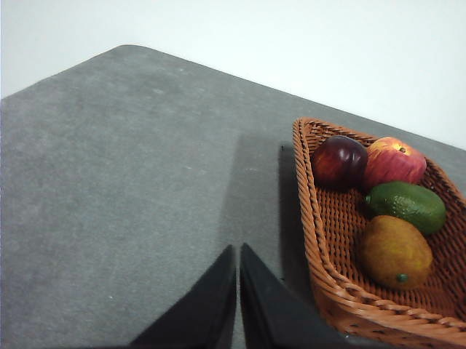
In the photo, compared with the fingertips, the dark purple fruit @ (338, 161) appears higher.
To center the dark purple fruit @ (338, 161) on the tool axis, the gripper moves 11 centimeters right and 4 centimeters down.
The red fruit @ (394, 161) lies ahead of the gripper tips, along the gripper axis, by 25 centimeters.
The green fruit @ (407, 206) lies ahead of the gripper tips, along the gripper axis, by 20 centimeters.
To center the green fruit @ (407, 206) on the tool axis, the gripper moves 17 centimeters right and 8 centimeters down.
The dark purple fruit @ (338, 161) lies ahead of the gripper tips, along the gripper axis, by 24 centimeters.
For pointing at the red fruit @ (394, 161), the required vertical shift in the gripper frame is down.
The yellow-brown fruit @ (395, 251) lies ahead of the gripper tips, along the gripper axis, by 12 centimeters.
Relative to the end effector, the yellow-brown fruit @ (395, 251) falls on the right.
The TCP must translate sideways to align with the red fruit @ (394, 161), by 17 centimeters right.
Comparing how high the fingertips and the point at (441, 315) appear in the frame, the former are higher.
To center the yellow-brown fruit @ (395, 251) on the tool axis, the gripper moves 12 centimeters right and 8 centimeters down.
